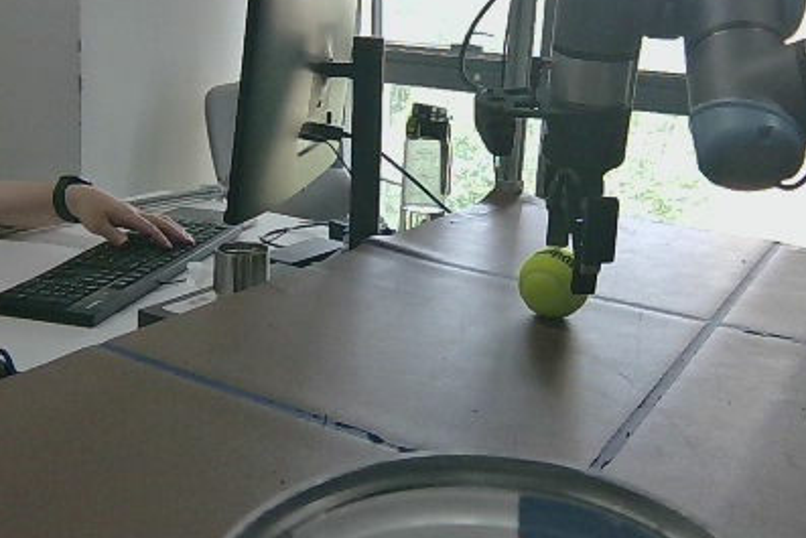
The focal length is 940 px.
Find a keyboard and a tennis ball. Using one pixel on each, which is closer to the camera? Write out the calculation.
Keyboard: at (102, 279), depth ~ 118.9 cm
Tennis ball: at (549, 269), depth ~ 86.4 cm
Comparison: 86.4 < 118.9
Closer to the camera: tennis ball
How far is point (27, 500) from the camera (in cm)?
52.5
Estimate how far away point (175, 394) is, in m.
0.673
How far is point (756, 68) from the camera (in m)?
0.713
